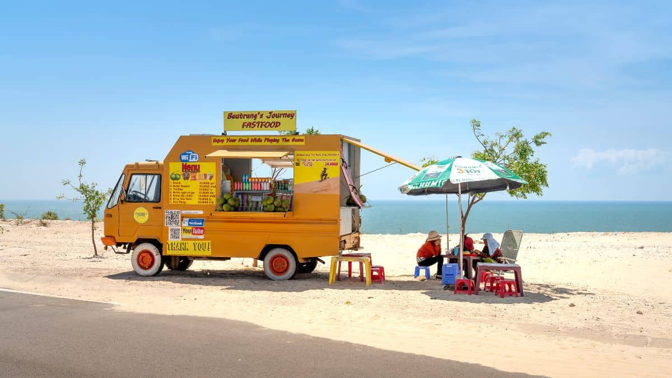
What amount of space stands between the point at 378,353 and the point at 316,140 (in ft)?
21.5

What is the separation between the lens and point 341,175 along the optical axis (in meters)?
13.2

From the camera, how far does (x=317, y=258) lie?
13.9 m

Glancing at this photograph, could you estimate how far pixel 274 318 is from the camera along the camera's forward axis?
8.90 m

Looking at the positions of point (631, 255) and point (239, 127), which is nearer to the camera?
point (239, 127)

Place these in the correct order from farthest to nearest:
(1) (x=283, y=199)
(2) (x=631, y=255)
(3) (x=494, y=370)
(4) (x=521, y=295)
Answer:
(2) (x=631, y=255) → (1) (x=283, y=199) → (4) (x=521, y=295) → (3) (x=494, y=370)

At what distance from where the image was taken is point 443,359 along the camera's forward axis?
6.54 meters

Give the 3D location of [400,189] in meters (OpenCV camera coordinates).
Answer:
(1.31, 0.01, 12.05)

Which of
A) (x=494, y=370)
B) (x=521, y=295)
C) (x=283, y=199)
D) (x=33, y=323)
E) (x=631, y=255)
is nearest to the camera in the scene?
(x=494, y=370)

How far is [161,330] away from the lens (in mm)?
7836

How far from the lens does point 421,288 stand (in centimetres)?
1197

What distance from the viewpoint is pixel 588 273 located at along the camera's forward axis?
1420 centimetres

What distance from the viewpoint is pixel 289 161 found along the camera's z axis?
14.0m

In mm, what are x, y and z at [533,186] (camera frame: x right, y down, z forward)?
(4478, -63, 13469)

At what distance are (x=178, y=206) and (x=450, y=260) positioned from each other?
20.6 ft

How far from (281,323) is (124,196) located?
6.76m

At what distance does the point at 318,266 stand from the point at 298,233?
167 inches

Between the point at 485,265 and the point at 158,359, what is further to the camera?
the point at 485,265

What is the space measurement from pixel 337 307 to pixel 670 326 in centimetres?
489

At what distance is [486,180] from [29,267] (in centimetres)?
1111

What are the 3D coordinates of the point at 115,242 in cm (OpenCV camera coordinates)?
(-506, 122, 1365)

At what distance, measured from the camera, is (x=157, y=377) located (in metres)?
5.84
